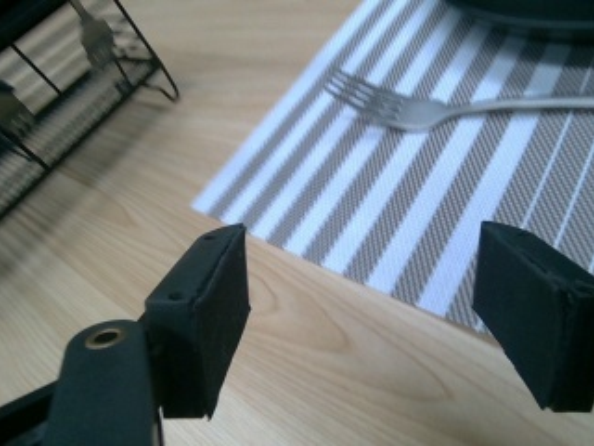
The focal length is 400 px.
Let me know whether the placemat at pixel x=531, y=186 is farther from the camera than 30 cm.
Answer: no
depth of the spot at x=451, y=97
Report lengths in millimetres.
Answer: The depth is 202 mm.
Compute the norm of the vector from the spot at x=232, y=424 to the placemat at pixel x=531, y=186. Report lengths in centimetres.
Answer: Somewhere around 14.9 cm.
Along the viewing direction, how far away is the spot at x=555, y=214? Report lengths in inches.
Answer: It's about 5.7 in away.
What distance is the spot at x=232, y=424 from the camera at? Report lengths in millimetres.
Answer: It's 150 mm away.
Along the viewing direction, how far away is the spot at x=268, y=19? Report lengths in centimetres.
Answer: Estimated at 33.2 cm.
